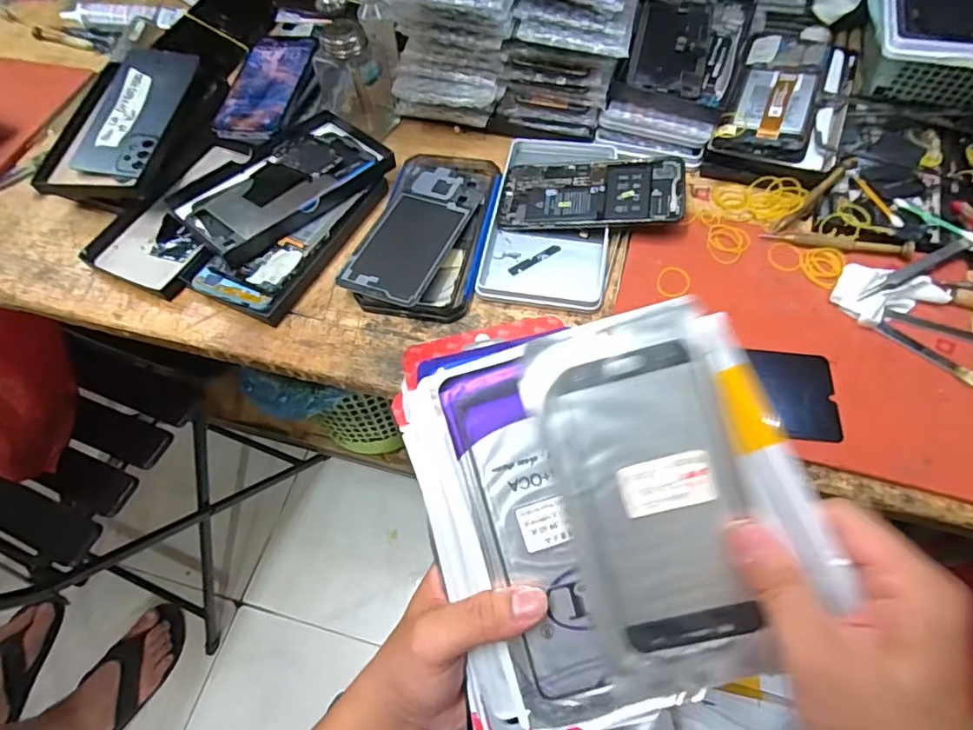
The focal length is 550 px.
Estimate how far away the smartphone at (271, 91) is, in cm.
54.2
